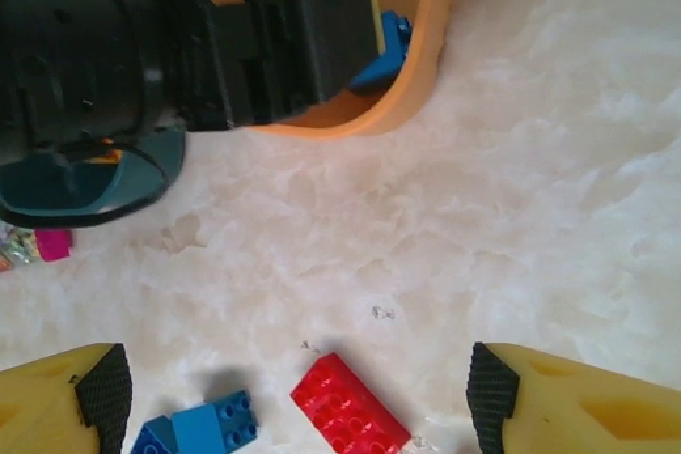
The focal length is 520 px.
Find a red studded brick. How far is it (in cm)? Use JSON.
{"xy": [350, 415], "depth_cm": 28.0}
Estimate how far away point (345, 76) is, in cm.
19.4
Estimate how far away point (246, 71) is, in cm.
18.1
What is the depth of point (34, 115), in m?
0.156
